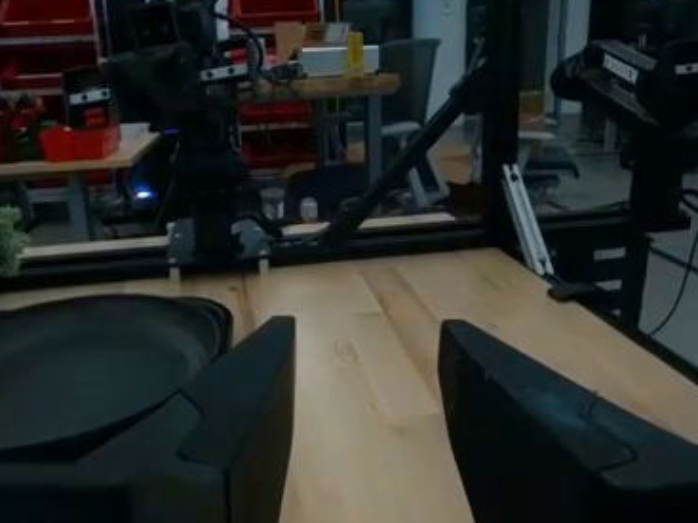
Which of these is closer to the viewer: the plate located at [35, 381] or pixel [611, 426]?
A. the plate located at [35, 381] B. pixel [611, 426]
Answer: B
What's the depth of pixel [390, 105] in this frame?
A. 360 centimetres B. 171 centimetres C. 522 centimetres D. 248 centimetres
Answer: D
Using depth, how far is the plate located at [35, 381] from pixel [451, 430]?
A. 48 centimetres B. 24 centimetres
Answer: A
